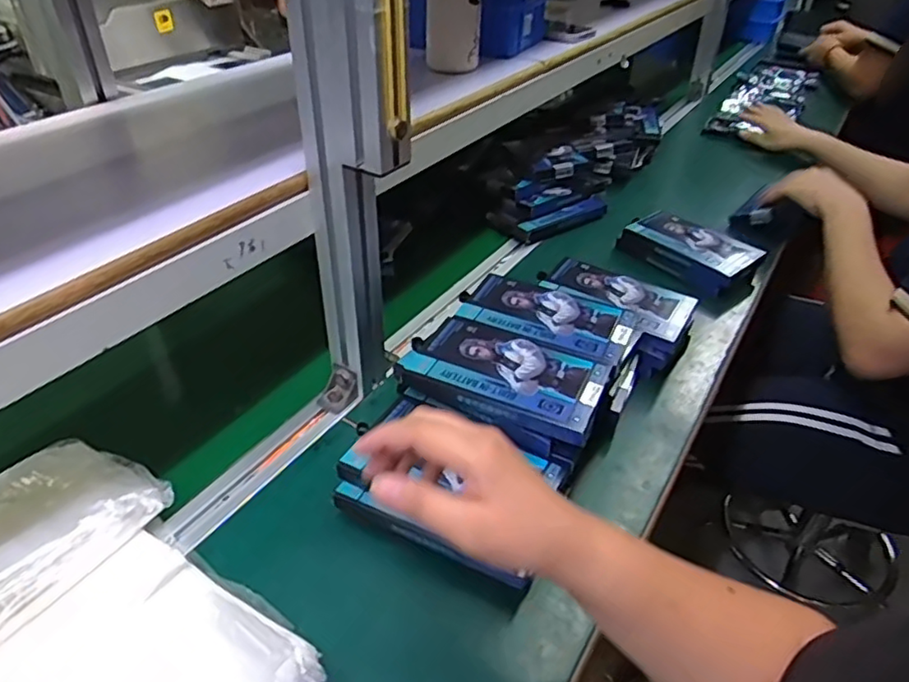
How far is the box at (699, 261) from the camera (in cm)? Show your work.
Edge pixels: (624, 227), (747, 280)
Real size ≈ 18.6 cm
Size in the image = sqrt((747 - 624)^2 + (280 - 227)^2) = 134 px
Focal length ≈ 630 px
Distance = focal length * real size / size in the image = 630 * 18.6 / 134 = 87.4 cm
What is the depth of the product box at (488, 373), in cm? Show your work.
Edge pixels: (412, 345), (597, 409)
Real size ≈ 17.6 cm
Size in the image = sqrt((597 - 412)^2 + (409 - 345)^2) = 196 px
Distance = focal length * real size / size in the image = 630 * 17.6 / 196 = 56.6 cm
